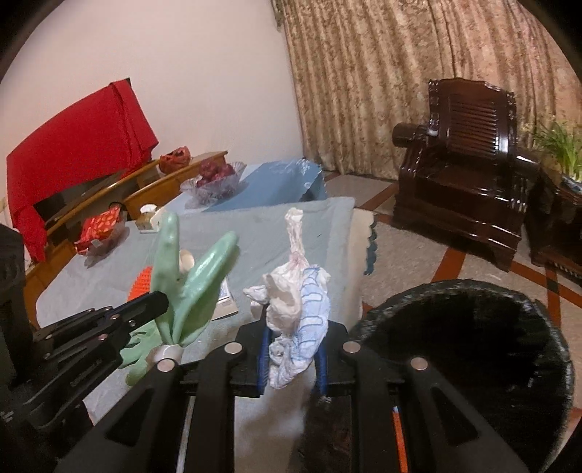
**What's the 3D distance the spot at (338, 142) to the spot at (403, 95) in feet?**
2.9 ft

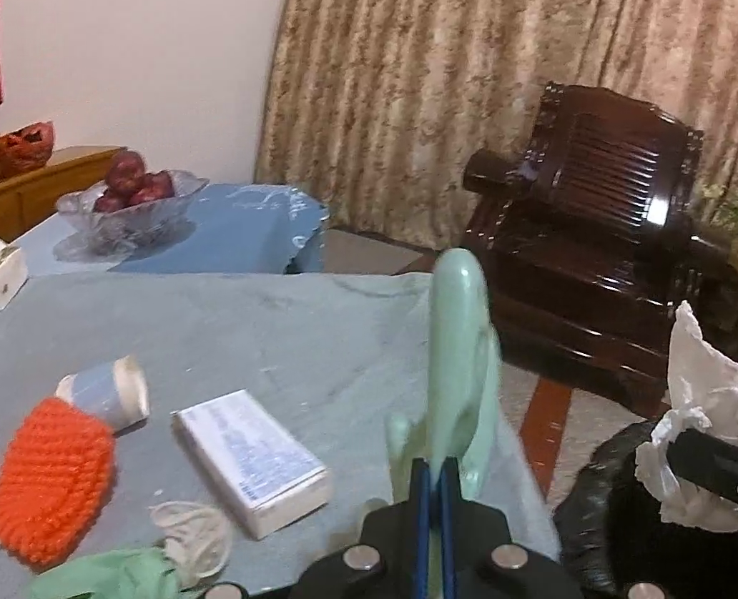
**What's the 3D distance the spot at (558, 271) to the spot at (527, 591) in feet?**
4.2 ft

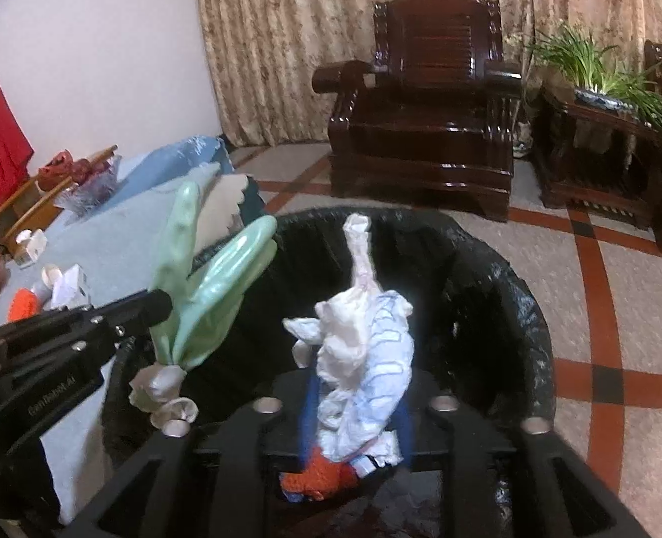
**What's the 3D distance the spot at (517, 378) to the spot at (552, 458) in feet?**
0.5 ft

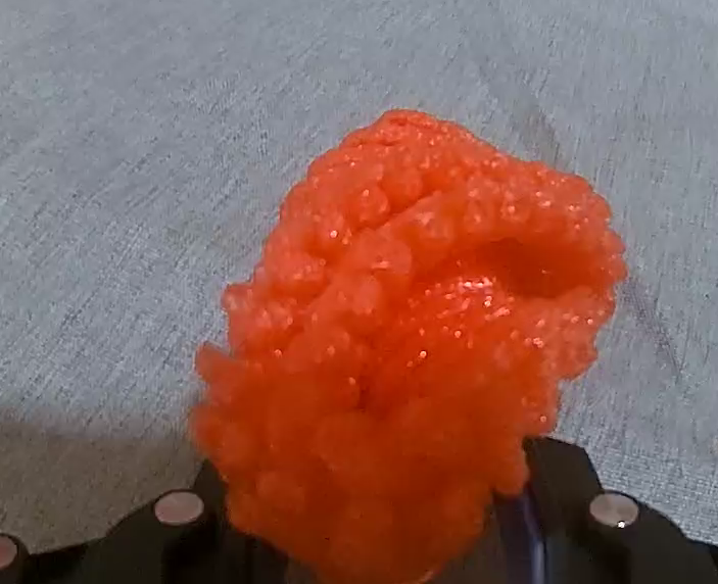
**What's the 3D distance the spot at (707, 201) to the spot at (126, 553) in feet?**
0.6 ft

